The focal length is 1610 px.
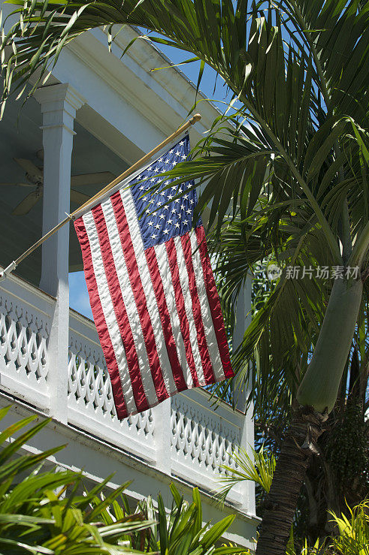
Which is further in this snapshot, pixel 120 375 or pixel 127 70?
pixel 127 70

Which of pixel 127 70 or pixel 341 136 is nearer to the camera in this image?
pixel 341 136

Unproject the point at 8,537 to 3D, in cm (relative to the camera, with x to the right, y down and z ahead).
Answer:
(-74, 110, 680)

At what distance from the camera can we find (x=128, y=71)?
19.0 metres

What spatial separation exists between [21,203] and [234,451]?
4611 mm

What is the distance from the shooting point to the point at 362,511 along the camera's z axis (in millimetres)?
17804

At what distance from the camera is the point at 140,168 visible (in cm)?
1486

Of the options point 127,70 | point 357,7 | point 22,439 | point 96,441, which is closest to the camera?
point 22,439

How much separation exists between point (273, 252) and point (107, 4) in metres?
3.68

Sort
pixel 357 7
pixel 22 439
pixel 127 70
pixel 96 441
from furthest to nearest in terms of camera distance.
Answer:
pixel 127 70 > pixel 96 441 > pixel 357 7 > pixel 22 439

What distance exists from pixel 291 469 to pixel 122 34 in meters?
7.81

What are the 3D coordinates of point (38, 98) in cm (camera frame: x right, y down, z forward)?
(-157, -193, 1732)

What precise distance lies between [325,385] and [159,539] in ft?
7.14

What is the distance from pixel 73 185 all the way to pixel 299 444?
36.2 ft

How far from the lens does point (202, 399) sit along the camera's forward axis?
20036 millimetres

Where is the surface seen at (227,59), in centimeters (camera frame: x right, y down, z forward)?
(32, -163, 1206)

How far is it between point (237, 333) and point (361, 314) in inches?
320

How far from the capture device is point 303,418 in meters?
11.3

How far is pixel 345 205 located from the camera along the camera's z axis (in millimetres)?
12474

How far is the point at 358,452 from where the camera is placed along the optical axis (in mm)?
29727

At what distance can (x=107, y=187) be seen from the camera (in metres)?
14.5

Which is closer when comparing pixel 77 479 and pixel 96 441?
pixel 77 479

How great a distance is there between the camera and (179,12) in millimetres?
11767
